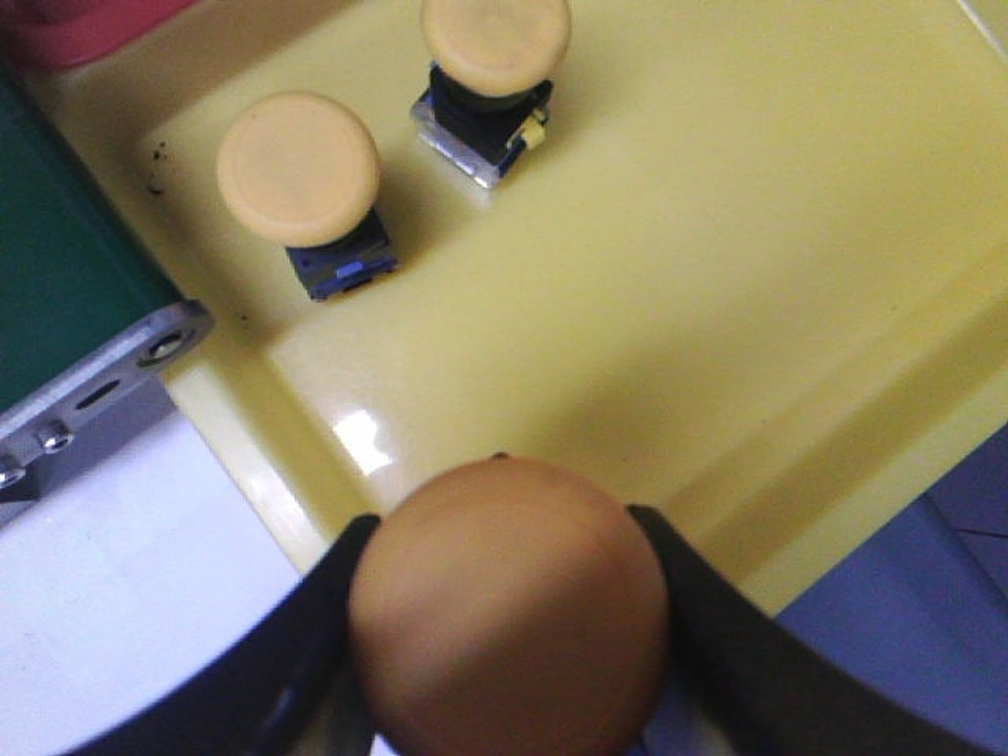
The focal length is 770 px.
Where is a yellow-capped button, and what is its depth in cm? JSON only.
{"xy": [300, 172], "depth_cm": 18.4}
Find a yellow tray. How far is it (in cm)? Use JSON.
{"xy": [722, 303], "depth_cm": 26.7}
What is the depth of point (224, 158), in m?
0.18
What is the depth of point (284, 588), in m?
0.24
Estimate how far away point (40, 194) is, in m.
0.19
